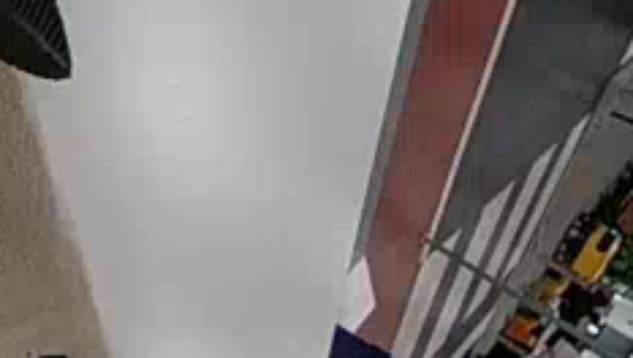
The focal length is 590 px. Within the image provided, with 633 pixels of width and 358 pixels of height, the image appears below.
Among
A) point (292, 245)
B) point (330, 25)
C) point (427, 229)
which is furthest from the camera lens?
point (427, 229)

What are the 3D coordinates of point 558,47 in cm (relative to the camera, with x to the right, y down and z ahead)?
(165.8, -90.1, 414.9)

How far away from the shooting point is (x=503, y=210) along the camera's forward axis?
5.182 m

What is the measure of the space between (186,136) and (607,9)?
499.5cm

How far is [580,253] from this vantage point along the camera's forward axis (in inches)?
341.98

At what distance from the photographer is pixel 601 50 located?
5.145 m

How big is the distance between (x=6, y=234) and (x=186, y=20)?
0.165m

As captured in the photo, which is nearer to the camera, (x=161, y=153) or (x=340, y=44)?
(x=161, y=153)

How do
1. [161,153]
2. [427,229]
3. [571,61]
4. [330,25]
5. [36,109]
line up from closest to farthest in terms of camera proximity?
1. [36,109]
2. [161,153]
3. [330,25]
4. [427,229]
5. [571,61]

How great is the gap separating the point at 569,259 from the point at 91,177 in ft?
30.571

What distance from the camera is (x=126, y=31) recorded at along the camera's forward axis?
33.5 centimetres

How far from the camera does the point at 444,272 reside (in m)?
4.542

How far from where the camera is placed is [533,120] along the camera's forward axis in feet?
15.015

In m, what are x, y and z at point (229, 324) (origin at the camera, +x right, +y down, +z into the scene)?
(-0.090, 0.150, 0.595)

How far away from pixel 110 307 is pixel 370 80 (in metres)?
0.319

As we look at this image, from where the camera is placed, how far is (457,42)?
3078mm

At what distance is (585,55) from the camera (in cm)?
481.8

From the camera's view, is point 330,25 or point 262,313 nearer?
point 330,25

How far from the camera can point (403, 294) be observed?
4069mm

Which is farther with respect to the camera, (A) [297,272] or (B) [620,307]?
(B) [620,307]

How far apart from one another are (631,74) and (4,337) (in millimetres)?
7359

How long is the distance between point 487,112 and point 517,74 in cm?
32.2

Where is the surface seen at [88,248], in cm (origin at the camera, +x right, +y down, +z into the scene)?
(-15.5, 4.7, 39.1)
